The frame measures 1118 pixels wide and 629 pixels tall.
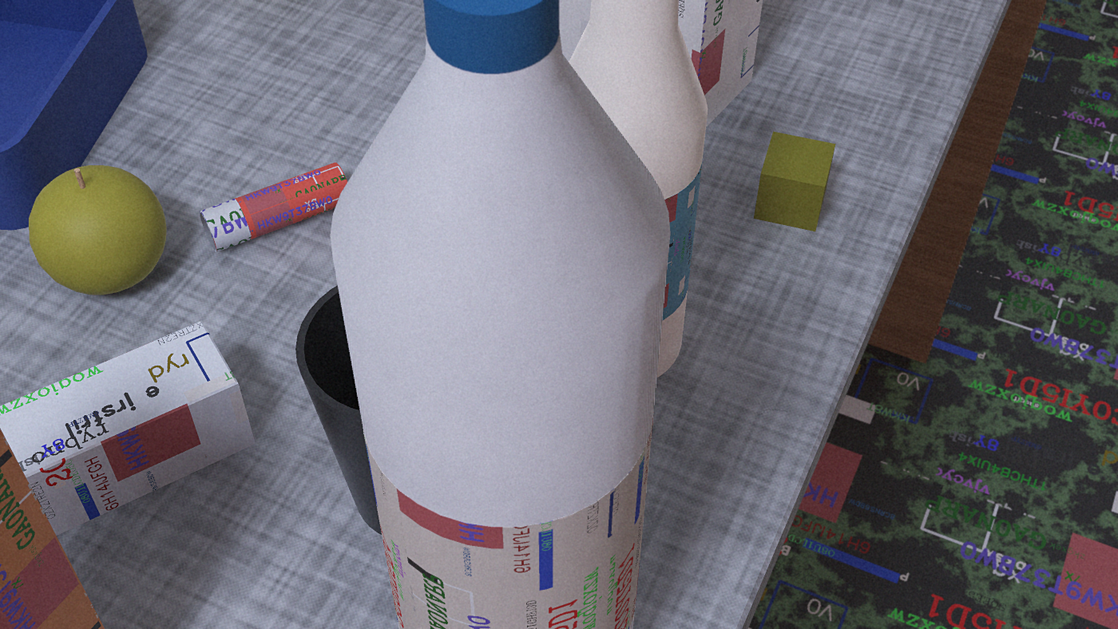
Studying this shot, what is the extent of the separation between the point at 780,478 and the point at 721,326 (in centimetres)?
8.5

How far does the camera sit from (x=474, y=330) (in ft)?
1.088

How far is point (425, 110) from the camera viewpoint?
319 mm

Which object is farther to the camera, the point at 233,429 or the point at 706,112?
the point at 233,429

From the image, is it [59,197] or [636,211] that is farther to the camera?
[59,197]

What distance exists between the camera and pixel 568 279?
13.02 inches

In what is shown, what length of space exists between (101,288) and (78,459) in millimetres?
111

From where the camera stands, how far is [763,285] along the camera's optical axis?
0.658 metres

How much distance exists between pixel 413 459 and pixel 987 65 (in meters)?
0.995

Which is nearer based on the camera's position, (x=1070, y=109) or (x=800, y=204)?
(x=800, y=204)

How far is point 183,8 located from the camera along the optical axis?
79.1cm

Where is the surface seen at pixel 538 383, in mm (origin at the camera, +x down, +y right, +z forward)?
(17, -5, 344)

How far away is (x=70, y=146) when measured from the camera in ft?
2.280

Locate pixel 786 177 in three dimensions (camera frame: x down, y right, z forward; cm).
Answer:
(-6.5, 10.8, 66.1)

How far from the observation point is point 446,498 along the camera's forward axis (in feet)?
1.271

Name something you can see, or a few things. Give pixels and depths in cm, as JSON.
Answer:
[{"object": "battery", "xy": [273, 207], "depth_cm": 66.5}]

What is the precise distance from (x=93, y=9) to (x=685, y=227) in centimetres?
38.6

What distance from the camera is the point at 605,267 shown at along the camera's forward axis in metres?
0.336
